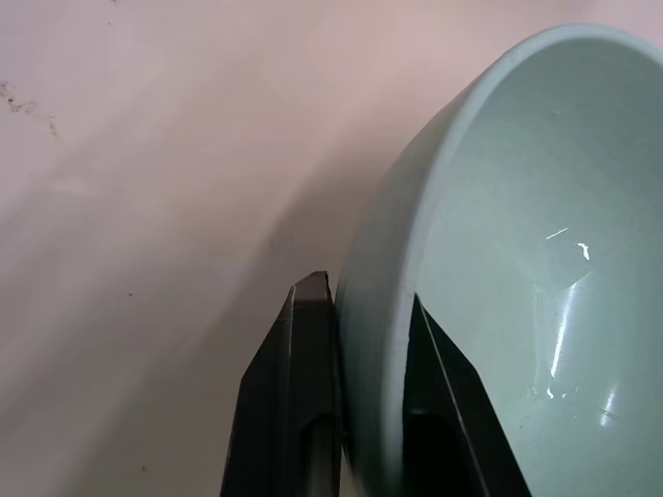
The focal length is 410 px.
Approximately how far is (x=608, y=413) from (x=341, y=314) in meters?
0.123

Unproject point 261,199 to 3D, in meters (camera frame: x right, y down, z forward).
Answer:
(-0.021, -0.016, 0.136)

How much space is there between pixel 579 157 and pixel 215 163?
0.113 m

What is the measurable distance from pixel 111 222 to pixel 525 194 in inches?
5.01

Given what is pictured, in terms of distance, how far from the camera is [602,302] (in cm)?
14.3

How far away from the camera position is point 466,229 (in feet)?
0.414

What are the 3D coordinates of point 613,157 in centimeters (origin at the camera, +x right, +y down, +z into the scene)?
(8.5, -2.7, 11.9)

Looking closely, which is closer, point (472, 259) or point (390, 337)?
point (390, 337)

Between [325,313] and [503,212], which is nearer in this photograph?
[325,313]

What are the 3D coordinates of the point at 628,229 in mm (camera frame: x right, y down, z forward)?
(101, -6, 135)

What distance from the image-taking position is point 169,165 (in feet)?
0.427

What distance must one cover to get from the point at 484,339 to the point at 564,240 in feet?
0.145

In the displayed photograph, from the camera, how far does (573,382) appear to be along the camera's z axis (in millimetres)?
143

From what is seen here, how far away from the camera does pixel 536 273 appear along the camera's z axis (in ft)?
0.454

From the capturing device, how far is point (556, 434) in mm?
138

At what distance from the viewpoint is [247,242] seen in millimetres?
131

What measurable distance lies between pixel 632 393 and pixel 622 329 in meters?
0.022

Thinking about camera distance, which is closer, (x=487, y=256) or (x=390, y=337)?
(x=390, y=337)

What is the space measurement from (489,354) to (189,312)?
9.6cm

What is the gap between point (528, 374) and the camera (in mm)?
139

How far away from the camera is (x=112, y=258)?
0.118 meters
